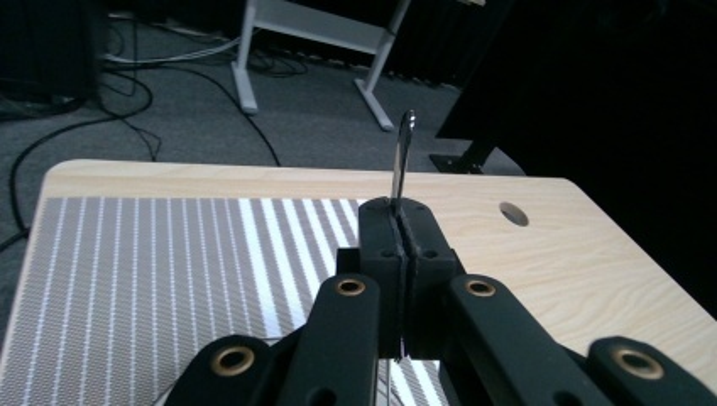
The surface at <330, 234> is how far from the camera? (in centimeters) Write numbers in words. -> Thirty-eight centimetres
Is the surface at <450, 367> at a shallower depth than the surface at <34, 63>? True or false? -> True
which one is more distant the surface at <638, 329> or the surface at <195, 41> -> The surface at <195, 41>
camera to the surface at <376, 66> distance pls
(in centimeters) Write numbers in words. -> Two hundred thirteen centimetres
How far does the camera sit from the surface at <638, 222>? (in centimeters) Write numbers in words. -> One hundred twelve centimetres
